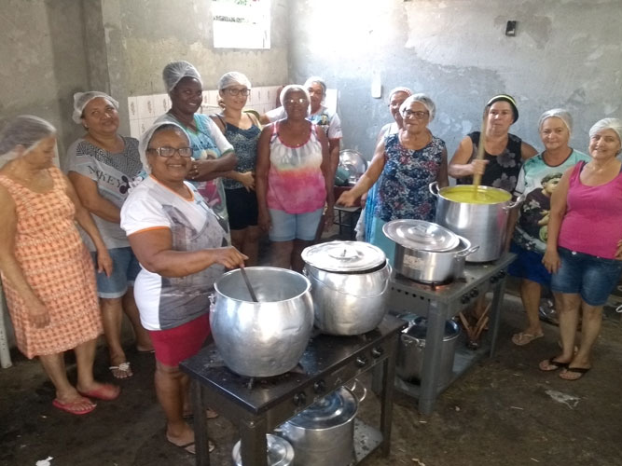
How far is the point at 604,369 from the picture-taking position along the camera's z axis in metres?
3.31

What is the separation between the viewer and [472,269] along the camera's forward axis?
114 inches

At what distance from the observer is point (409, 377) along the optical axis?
10.0 ft

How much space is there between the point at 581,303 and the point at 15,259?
129 inches

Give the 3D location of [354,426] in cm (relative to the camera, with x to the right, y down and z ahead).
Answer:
(22, 97, 260)

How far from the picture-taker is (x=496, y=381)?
10.5 feet

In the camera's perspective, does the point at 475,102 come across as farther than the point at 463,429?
Yes

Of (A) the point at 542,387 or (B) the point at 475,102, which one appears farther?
(B) the point at 475,102

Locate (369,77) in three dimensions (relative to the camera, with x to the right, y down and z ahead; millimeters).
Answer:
(601, -1586, 5283)

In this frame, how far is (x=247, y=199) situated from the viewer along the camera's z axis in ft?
12.1

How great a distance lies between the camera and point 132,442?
2.65 m

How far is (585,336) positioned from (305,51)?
405cm

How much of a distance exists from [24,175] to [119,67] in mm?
1250

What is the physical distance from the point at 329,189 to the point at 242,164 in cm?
66

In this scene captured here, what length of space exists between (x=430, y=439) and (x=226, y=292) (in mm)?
1506

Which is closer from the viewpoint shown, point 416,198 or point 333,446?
point 333,446

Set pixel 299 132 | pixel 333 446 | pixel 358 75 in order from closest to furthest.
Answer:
1. pixel 333 446
2. pixel 299 132
3. pixel 358 75

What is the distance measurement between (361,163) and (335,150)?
1090 mm

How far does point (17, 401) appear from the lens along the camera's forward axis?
9.69ft

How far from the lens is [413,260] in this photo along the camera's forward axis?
263 centimetres

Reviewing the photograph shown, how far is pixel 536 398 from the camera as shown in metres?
3.02

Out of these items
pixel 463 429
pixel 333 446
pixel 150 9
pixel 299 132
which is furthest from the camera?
pixel 150 9

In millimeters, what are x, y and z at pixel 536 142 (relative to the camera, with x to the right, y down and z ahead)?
(1890, -761, 4308)
